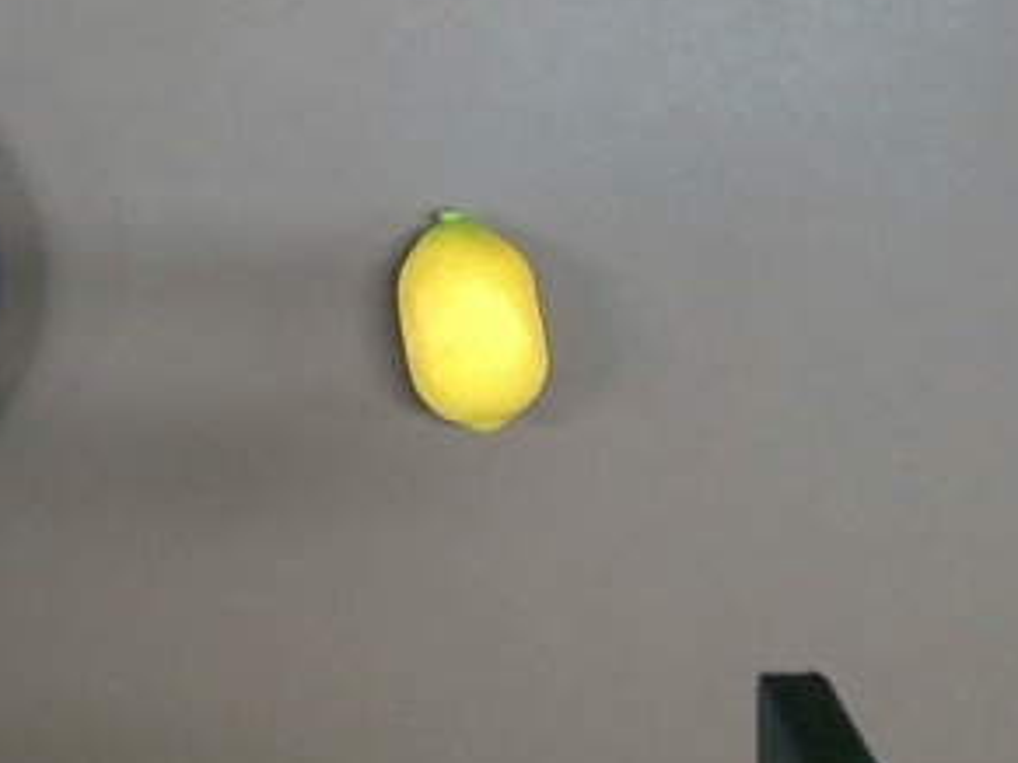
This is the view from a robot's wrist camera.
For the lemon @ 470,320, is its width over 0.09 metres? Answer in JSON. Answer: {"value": false}
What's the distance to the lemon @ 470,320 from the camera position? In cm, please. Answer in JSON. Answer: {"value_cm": 53.9}
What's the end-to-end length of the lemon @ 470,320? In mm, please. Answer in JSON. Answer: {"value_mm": 91}
